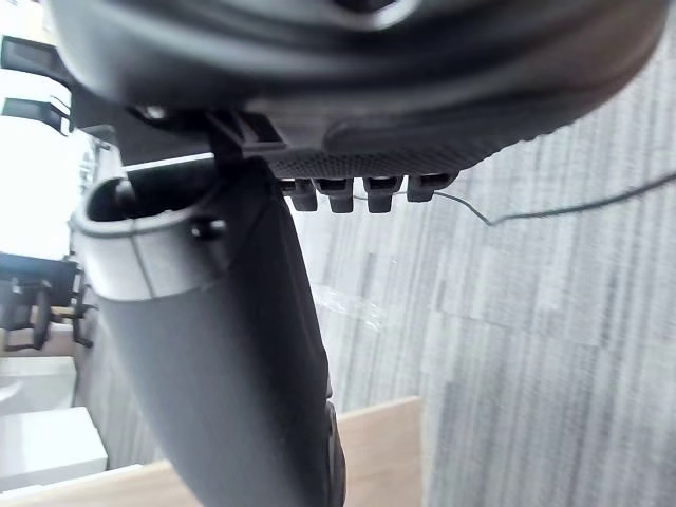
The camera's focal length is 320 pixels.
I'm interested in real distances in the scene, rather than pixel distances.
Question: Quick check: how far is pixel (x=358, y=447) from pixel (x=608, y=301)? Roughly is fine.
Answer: 464 mm.

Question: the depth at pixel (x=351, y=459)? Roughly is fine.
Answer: 476 mm.

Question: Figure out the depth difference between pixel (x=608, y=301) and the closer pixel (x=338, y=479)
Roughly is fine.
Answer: 420 mm.

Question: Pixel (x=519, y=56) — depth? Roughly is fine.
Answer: 43 mm.

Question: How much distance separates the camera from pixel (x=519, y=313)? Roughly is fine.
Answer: 601 mm.

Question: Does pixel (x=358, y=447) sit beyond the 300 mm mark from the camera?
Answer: Yes.

